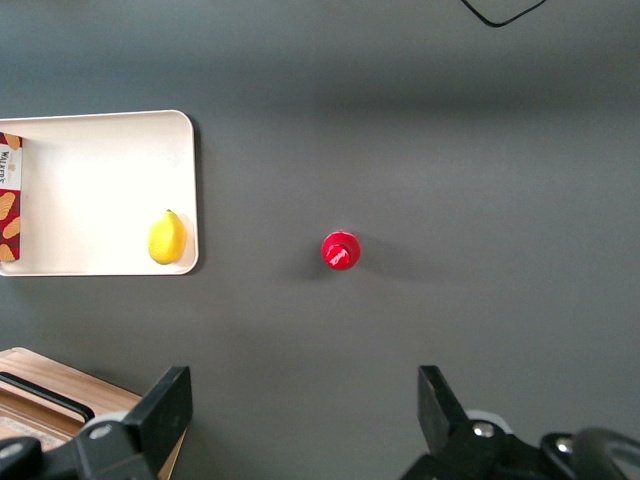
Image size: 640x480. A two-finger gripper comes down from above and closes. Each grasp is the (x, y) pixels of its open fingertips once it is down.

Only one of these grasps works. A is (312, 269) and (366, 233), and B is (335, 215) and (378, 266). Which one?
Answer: A

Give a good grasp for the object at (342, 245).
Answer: [[332, 232], [351, 274]]

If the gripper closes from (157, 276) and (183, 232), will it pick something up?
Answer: No

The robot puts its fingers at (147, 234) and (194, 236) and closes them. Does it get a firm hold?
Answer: Yes

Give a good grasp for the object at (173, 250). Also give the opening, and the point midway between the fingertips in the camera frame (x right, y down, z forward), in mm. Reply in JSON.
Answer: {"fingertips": [[146, 243], [195, 230]], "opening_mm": 87, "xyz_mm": [-252, -5, 630]}

